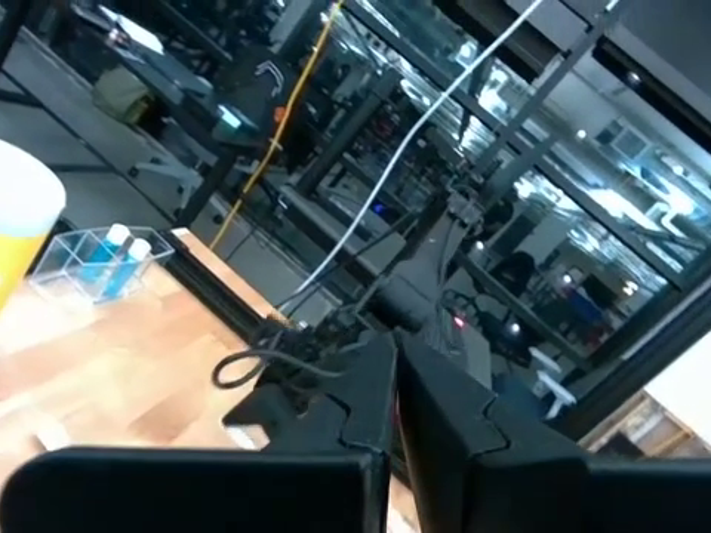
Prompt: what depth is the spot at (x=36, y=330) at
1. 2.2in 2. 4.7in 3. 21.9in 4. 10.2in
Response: 3

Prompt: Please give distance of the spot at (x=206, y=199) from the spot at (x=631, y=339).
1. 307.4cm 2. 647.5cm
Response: 1

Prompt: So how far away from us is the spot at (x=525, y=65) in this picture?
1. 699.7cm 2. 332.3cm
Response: 2

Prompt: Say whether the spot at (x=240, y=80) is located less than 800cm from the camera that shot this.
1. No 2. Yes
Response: 2

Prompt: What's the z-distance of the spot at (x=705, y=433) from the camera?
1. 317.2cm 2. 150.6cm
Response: 1

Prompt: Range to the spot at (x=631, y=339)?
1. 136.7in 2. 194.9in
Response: 1

